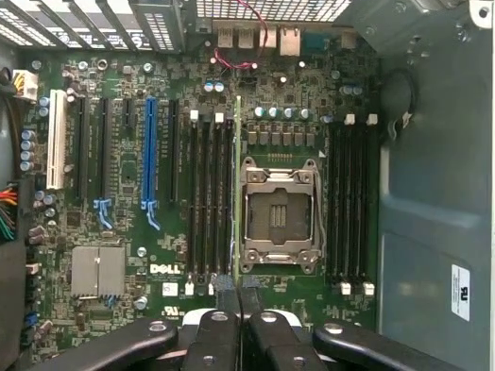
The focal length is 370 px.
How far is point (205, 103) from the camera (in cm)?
33.5
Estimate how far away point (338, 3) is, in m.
0.266
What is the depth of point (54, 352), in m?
0.325
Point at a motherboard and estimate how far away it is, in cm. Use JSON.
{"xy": [187, 170], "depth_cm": 33.3}
